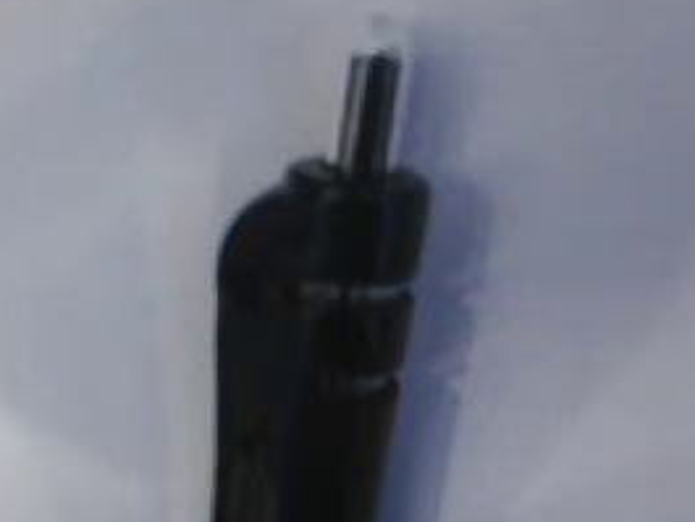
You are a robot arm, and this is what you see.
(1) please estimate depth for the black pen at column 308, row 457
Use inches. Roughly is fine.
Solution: The camera is 4 in from the black pen at column 308, row 457.
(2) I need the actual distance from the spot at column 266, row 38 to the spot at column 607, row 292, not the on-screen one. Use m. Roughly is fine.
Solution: ~0.03 m
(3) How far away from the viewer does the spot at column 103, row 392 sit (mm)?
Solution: Approximately 113 mm.
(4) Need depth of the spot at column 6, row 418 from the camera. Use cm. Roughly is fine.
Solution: The camera is 11 cm from the spot at column 6, row 418.
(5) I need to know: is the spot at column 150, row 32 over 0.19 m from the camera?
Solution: No
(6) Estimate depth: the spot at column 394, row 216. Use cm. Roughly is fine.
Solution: Its depth is about 10 cm.
